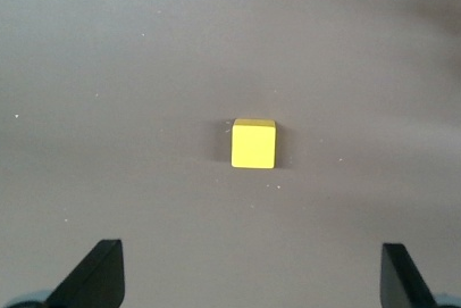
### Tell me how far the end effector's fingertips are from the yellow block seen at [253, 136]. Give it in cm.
I estimate 34.5 cm.

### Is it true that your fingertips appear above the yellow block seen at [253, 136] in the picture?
No.

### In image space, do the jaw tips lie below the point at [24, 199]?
Yes.

